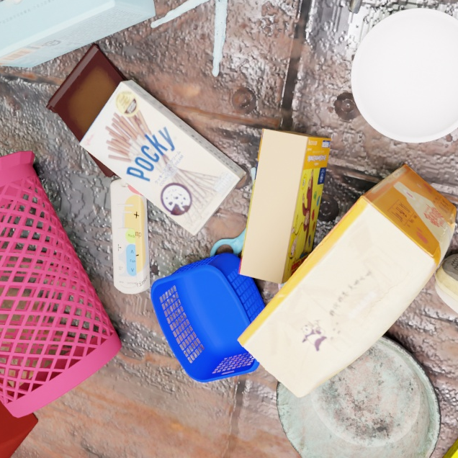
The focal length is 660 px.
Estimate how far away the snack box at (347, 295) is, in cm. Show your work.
Endpoints: (436, 191), (273, 376)
True span: about 19.8 cm
Span in pixels = sqrt((436 - 273)^2 + (376 - 191)^2) = 247 px
Depth = focal length * true span / span in pixels = 660 * 19.8 / 247 = 52.9 cm
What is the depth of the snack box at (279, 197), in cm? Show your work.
Endpoints: (296, 132), (270, 282)
True span: about 13.7 cm
Span in pixels = sqrt((296 - 270)^2 + (282 - 132)^2) = 152 px
Depth = focal length * true span / span in pixels = 660 * 13.7 / 152 = 59.5 cm
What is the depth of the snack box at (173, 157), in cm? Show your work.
Endpoints: (100, 110), (220, 205)
True span: about 15.2 cm
Span in pixels = sqrt((220 - 100)^2 + (205 - 110)^2) = 153 px
Depth = focal length * true span / span in pixels = 660 * 15.2 / 153 = 65.6 cm
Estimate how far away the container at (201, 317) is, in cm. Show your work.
Endpoints: (190, 263), (238, 375)
True span: about 12.1 cm
Span in pixels = sqrt((238 - 190)^2 + (375 - 263)^2) = 122 px
Depth = focal length * true span / span in pixels = 660 * 12.1 / 122 = 65.5 cm
